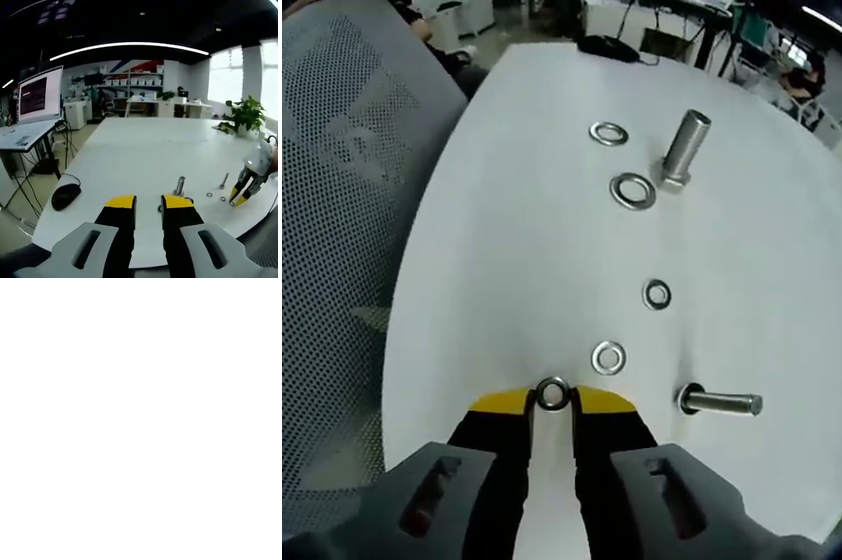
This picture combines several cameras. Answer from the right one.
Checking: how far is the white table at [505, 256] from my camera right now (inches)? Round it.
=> 6 inches.
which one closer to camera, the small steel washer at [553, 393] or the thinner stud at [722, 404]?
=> It's the thinner stud.
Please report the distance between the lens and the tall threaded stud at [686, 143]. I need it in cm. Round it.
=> Its depth is about 14 centimeters.
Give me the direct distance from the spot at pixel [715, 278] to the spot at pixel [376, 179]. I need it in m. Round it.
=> Somewhere around 0.27 meters.
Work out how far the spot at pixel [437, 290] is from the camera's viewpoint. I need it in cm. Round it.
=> 14 centimeters.
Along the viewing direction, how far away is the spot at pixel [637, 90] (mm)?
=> The camera is 240 millimeters from the spot at pixel [637, 90].
